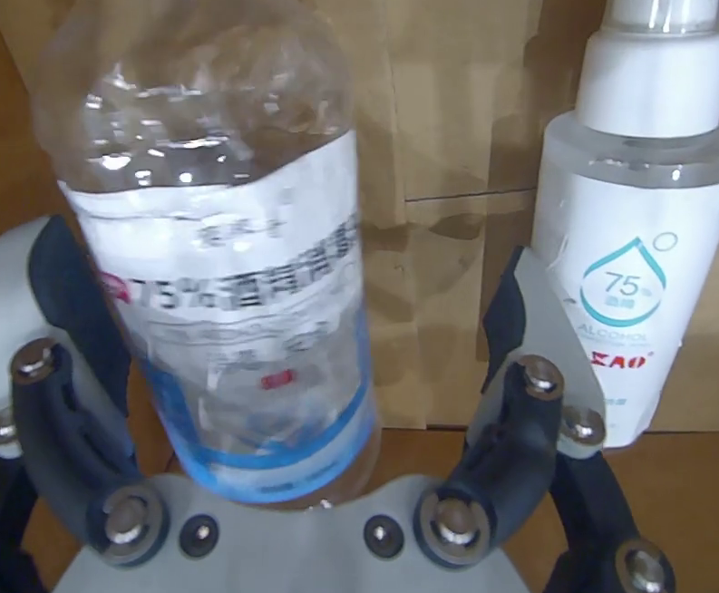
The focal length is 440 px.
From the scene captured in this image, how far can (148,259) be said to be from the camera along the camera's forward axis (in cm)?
7.3

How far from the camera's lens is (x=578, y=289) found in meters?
0.107

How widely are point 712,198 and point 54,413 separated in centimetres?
12.6

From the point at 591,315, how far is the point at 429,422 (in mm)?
102

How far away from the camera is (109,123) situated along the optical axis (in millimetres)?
61

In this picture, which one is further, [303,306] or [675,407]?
[675,407]

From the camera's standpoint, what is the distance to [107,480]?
0.066 m

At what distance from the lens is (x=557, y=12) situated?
0.321 feet

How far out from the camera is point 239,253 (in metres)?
0.075

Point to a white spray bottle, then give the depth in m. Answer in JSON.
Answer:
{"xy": [639, 219], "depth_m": 0.092}

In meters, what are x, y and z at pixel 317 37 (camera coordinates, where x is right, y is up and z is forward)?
(-0.007, 0.046, 0.071)

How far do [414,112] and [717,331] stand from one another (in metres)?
0.125

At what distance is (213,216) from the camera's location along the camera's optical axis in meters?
0.070

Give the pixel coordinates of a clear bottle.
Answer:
(204, 129)

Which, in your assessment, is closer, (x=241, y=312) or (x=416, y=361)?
(x=241, y=312)

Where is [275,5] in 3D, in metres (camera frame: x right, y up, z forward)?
(-0.014, 0.050, 0.067)

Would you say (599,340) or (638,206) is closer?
(638,206)

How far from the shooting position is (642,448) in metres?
0.187

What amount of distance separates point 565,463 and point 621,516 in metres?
0.011
